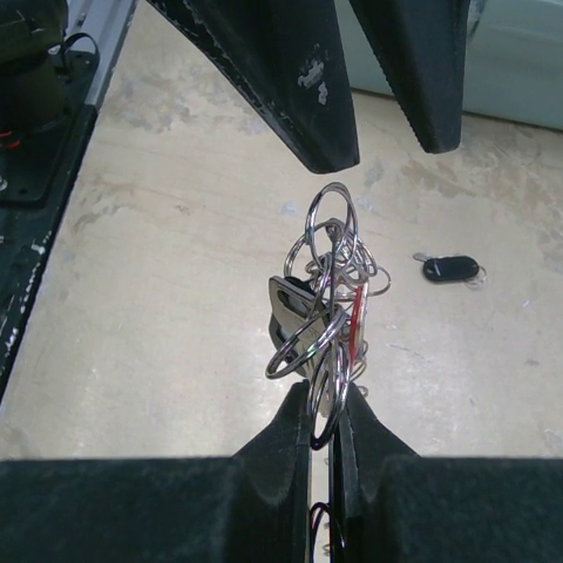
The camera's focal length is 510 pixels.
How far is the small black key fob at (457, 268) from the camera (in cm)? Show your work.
Physical size ≈ 5.0 cm
Edge pixels: (422, 271), (480, 267)
Size in the image = sqrt((480 - 422)^2 + (271 - 267)^2) = 58 px
Distance = focal length * physical size / size in the image = 510 * 5.0 / 58 = 44.0 cm
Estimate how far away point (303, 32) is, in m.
0.094
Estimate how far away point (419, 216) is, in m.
0.456
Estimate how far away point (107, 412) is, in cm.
32.7
